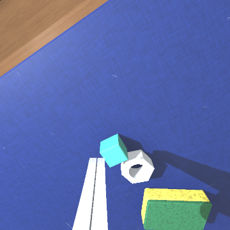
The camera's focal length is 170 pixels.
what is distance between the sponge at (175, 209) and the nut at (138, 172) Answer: 0.075 m
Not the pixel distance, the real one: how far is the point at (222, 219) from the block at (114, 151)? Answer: 0.245 m
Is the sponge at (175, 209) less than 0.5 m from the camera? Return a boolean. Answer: true
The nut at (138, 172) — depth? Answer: 0.252 m
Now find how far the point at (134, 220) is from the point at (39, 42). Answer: 0.841 m
